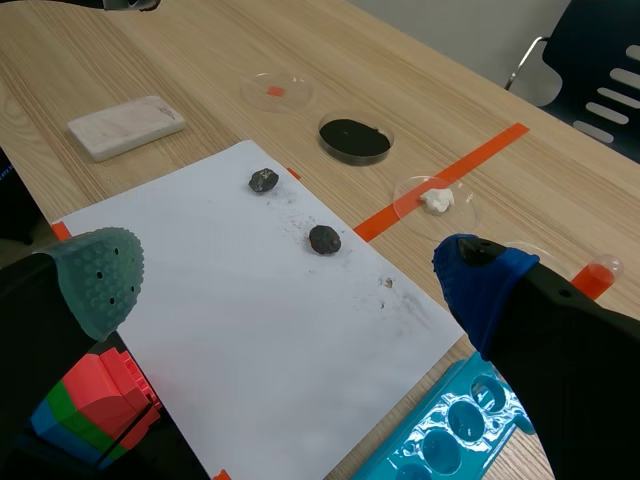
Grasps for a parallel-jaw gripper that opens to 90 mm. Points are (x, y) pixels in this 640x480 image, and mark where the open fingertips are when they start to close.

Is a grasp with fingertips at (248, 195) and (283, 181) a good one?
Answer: Yes

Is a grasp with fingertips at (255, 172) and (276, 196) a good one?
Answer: Yes

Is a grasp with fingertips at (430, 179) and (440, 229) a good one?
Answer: Yes

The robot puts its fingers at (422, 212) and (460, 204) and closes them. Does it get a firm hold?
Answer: Yes

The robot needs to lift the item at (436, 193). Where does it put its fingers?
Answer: [[426, 183], [449, 225]]

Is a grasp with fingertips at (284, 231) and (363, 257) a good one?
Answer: Yes

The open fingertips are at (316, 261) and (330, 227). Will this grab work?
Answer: Yes

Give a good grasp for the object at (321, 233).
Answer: [[290, 232], [359, 251]]

